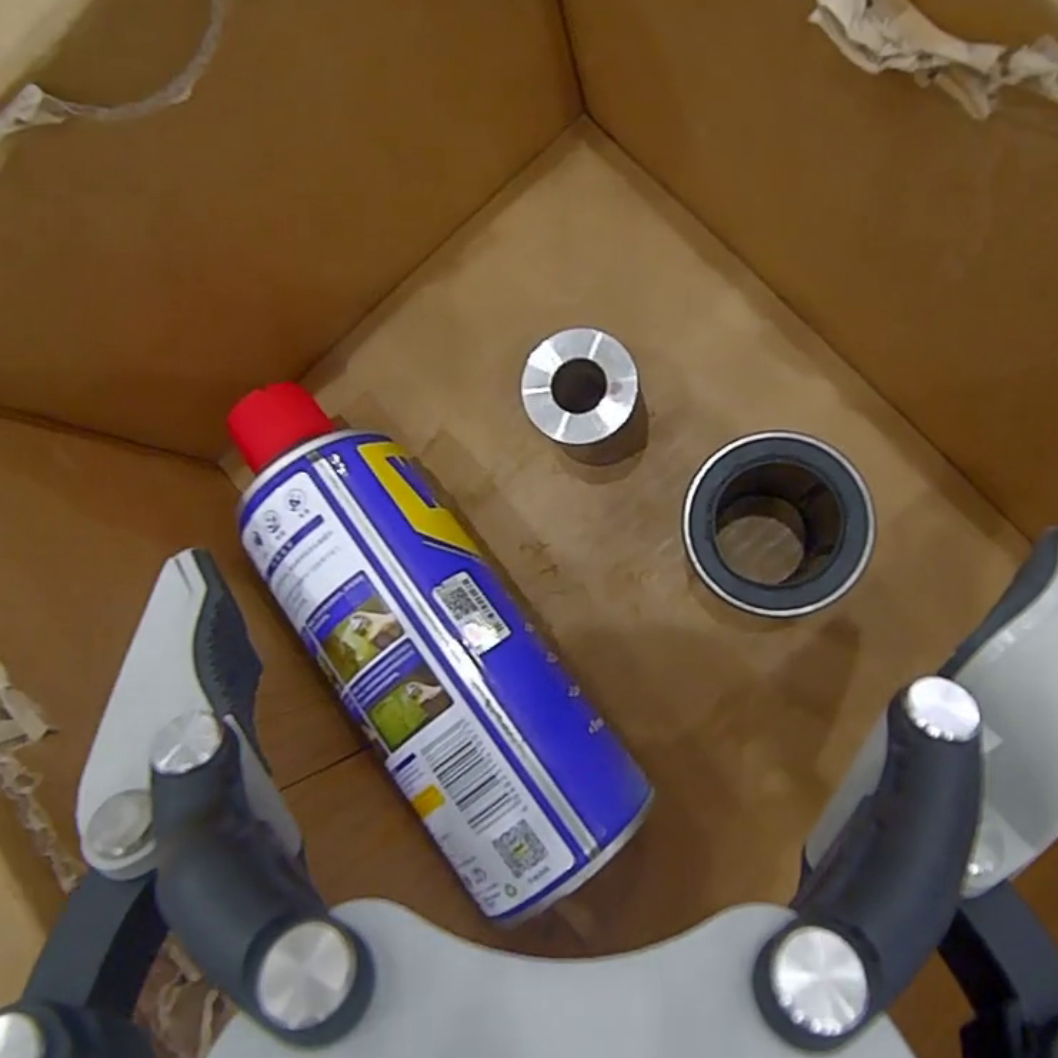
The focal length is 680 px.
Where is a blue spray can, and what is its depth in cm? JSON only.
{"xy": [437, 651], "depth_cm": 20.2}
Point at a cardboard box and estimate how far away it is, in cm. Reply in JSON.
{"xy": [917, 253], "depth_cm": 17.1}
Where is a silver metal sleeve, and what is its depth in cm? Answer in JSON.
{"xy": [580, 390], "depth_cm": 23.0}
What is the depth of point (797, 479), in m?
0.195
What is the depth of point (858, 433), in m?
0.253
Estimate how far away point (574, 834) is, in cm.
19.0
